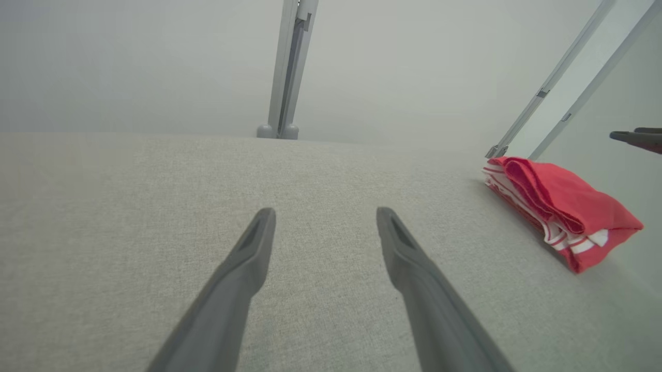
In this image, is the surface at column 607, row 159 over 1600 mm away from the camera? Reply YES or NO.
NO

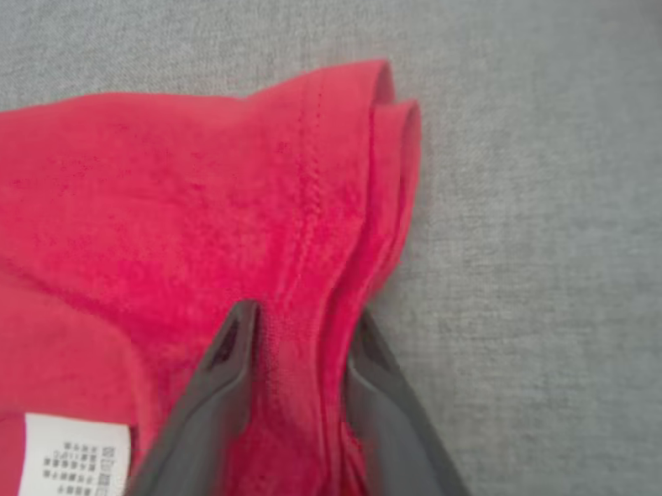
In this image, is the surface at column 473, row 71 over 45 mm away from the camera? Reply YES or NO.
YES

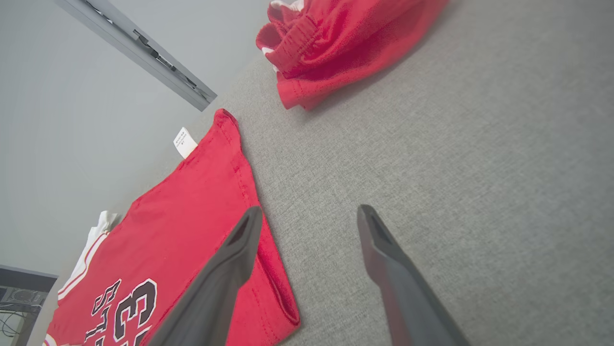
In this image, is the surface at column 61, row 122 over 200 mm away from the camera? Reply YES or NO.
YES

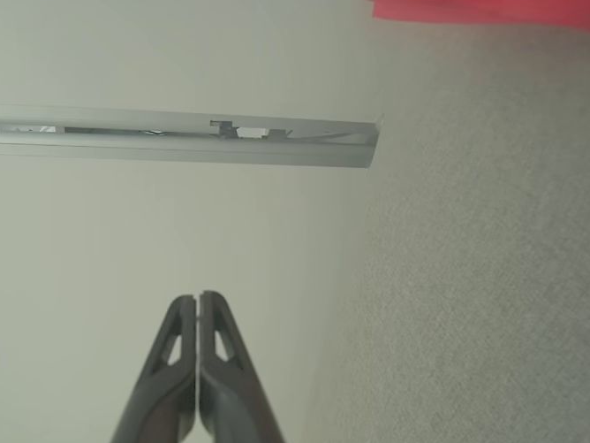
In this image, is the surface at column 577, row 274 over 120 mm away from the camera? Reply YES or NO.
YES

